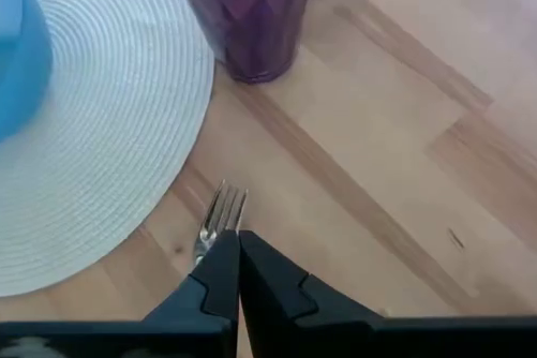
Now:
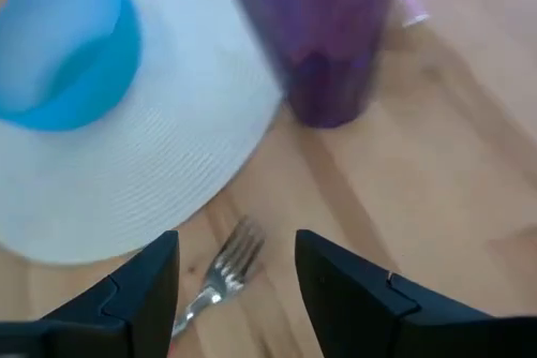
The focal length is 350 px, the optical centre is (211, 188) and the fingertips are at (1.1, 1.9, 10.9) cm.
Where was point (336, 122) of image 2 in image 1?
[273, 75]
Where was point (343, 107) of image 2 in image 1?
[282, 57]
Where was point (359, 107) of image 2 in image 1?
[293, 55]
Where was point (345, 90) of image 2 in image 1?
[282, 40]
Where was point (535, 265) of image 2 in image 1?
[463, 155]
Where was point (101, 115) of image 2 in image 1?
[23, 124]
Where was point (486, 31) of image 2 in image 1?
out of view
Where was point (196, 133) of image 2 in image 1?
[139, 116]
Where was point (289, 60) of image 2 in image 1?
[229, 17]
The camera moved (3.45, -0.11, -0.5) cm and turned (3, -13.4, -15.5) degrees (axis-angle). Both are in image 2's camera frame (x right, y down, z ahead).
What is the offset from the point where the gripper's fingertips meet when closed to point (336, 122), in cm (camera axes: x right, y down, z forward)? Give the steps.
Same point in image 1: (273, 75)
Lens distortion: small
With the camera's turn undone = (273, 75) rotated by (-3, 13.4, 15.5) degrees = (389, 120)
Disparity in x = 389 − 336 = 53 px
Pixels from centre = 389 − 211 = 178 px
Depth = (focal length × move right − pixels from centre × move ahead) ÷ disparity = (350 × 3.45 − 178 × (-0.5)) ÷ 53 = (1207.5 − (-89)) ÷ 53 = 1296.5 ÷ 53 = 24.5 cm
Right of the camera = (x − centre x) × depth ÷ focal length = (336 − 211) × 24.5 ÷ 350 = 8.8 cm
Down from the camera = (y − centre y) × depth ÷ focal length = (122 − 188) × 24.5 ÷ 350 = -4.6 cm
Offset = (right, down, depth) − fingertips = (8.8, -4.6, 24.5) − (1.1, 1.9, 10.9) = (7.7, -6.5, 13.6) cm
Between the fingers? no
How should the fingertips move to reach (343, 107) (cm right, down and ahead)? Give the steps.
Same point in image 1: (282, 57)
Lens distortion: small
With the camera's turn undone = (282, 57) rotated by (-3, 13.4, 15.5) degrees = (404, 103)
Disparity in x = 404 − 343 = 61 px
Pixels from centre = 404 − 211 = 193 px
Depth = (focal length × move right − pixels from centre × move ahead) ÷ disparity = (350 × 3.45 − 193 × (-0.5)) ÷ 61 = (1207.5 − (-96.5)) ÷ 61 = 1304 ÷ 61 = 21.4 cm
Right of the camera = (x − centre x) × depth ÷ focal length = (343 − 211) × 21.4 ÷ 350 = 8.1 cm
Down from the camera = (y − centre y) × depth ÷ focal length = (107 − 188) × 21.4 ÷ 350 = -5.0 cm
Offset = (right, down, depth) − fingertips = (8.1, -5.0, 21.4) − (1.1, 1.9, 10.9) = (7.0, -6.9, 10.5) cm
Between the fingers? no
